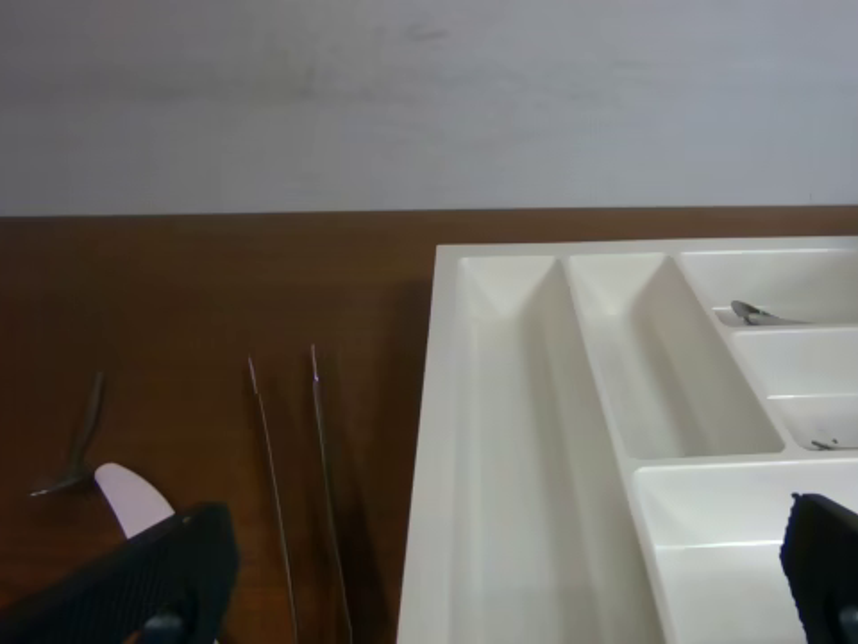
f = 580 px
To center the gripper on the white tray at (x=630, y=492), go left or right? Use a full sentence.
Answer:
To grasp the white tray at (x=630, y=492), the jaws have to slide right.
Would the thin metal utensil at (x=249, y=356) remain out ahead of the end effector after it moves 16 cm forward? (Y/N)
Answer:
Y.
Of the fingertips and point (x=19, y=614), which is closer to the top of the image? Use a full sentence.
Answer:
The fingertips are nearer the top of the image than point (x=19, y=614).
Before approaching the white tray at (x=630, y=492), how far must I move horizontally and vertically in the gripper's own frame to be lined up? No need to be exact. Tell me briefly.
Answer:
Move 0.05 m to the right and 0.11 m down.
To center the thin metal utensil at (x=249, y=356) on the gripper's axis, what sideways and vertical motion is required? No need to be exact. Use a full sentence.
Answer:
It's 0.18 m to the left and 0.12 m down in the gripper's frame.
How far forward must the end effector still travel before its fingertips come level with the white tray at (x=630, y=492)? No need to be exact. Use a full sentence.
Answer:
The remaining forward travel before the fingers are even with the white tray at (x=630, y=492) is 0.12 m.
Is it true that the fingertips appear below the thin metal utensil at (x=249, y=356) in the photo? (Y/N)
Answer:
Y.
